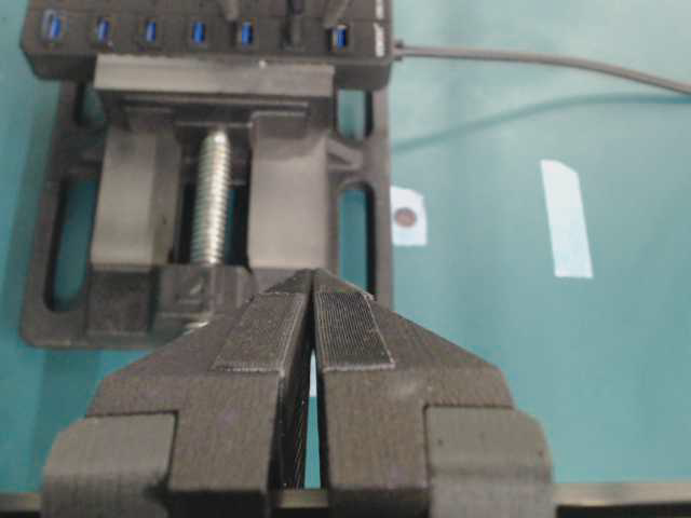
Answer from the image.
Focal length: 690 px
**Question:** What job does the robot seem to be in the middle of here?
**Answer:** It's hard to tell, but the gripper may be getting ready to work with the USB hub held at the vise.

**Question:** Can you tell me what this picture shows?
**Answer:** A gripper with two dark fingers points toward a metal vise with a USB hub at its far end, on a teal surface with pieces of white tape or paper.

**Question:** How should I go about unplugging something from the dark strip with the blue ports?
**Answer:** Hold the strip steady and pull the plug straight out by its body rather than by its cable.

**Question:** the depth at the spot at 353,168?
**Answer:** 32.6 cm.

**Question:** Of the spot at 133,335 and the spot at 455,51, which has the smaller depth?
**Answer:** The spot at 133,335.

**Question:** Could you estimate how far the spot at 520,280 is from the camera?
**Answer:** 32.2 cm.

**Question:** What distance separates the hub at 206,32 from the camera?
**Answer:** 29.5 cm.

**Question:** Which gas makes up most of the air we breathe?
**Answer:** Nitrogen

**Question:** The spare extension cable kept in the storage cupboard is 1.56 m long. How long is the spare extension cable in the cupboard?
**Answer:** 1.56 m

